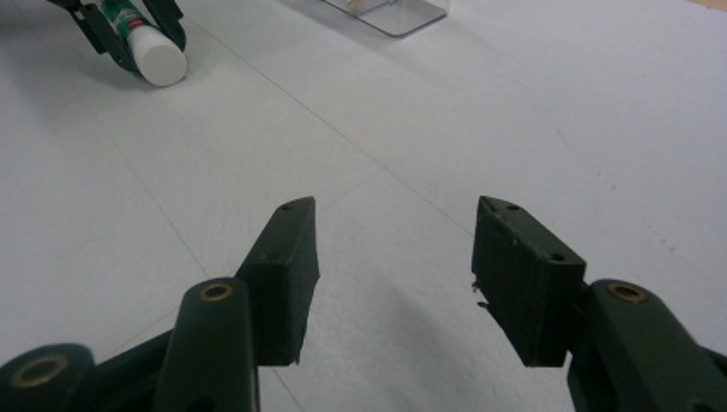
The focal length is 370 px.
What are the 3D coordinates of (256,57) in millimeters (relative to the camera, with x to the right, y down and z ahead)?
(-70, -97, 244)

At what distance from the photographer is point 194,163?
7.29 inches

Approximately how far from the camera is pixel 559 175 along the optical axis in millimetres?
179

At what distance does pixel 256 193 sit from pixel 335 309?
6.9cm

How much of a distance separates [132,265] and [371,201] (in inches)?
4.03

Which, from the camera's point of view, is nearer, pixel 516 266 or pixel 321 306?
pixel 516 266

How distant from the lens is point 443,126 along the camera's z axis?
0.660ft

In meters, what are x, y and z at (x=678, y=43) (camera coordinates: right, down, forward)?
(0.214, -0.110, 0.252)

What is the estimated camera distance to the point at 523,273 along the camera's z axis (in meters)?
0.076

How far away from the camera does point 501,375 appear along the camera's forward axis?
0.409 feet

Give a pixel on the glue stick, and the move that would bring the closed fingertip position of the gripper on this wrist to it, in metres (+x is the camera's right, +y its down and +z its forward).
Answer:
(151, 47), offset (-0.126, -0.094, 0.093)

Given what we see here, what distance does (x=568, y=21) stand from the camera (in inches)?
10.71

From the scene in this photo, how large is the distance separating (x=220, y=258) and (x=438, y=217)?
3.69 inches

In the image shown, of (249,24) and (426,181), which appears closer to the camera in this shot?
(426,181)

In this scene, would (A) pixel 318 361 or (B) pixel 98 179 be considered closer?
(A) pixel 318 361

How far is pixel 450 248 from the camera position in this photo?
15.5 centimetres

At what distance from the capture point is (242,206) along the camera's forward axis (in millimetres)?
168

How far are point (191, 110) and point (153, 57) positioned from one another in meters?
0.036
